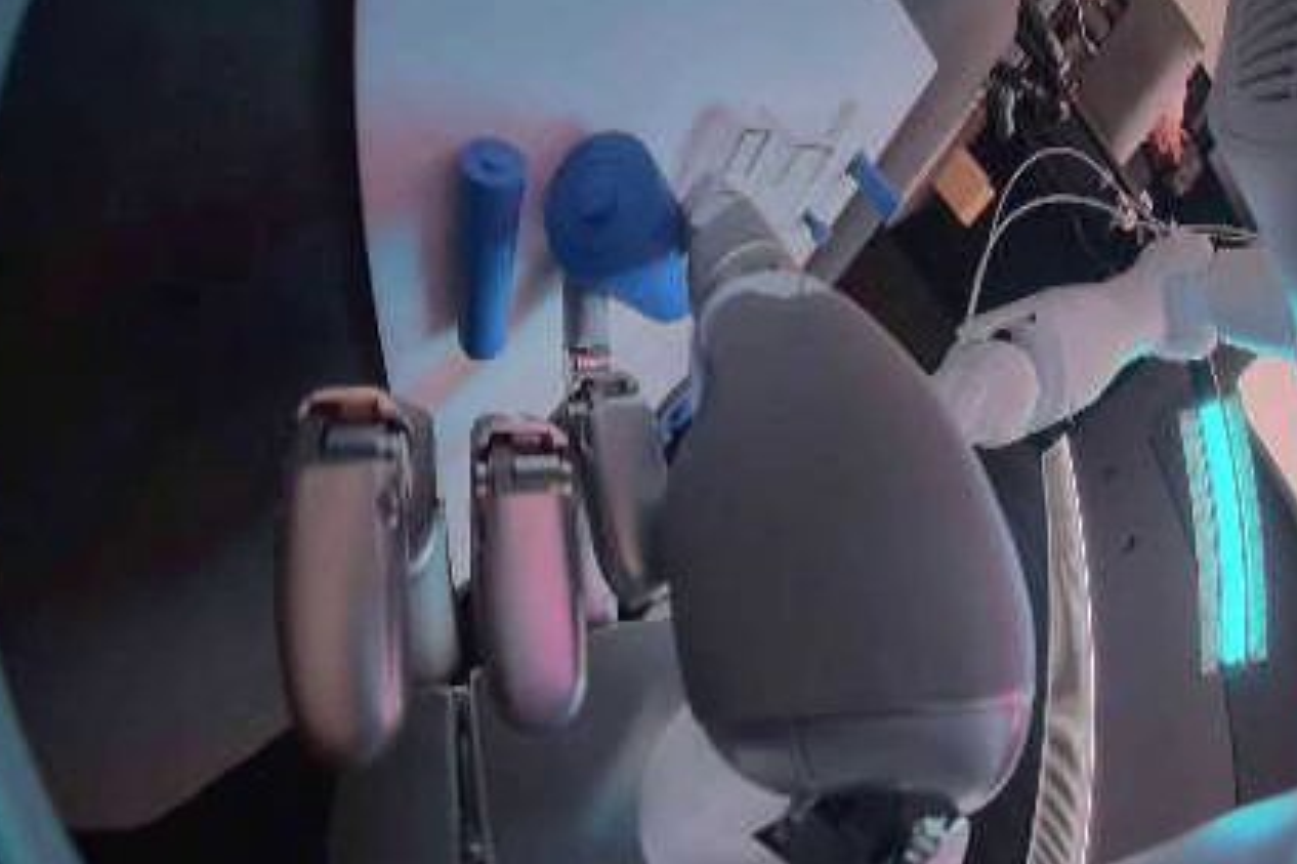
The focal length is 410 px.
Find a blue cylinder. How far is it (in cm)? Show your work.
Position in the image: (493, 241)
Opposite edges: (484, 358), (494, 140)
Apparent size = sqrt((494 - 484)^2 + (358 - 140)^2) = 218 px
Actual size ≈ 4.8 cm
Distance = focal length * actual size / apparent size = 410 * 4.8 / 218 = 9.0 cm
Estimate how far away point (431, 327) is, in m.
0.11
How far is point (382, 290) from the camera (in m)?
0.09
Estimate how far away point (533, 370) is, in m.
0.17
